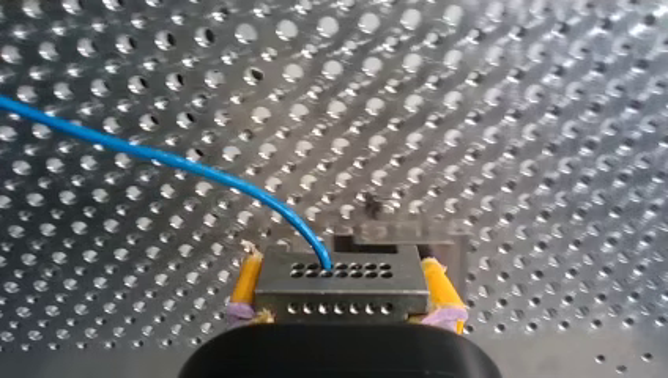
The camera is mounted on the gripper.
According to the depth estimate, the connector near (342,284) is 11.3 cm from the camera.
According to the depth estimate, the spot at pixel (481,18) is 22.4 cm from the camera.
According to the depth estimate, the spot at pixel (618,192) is 26.1 cm from the camera.
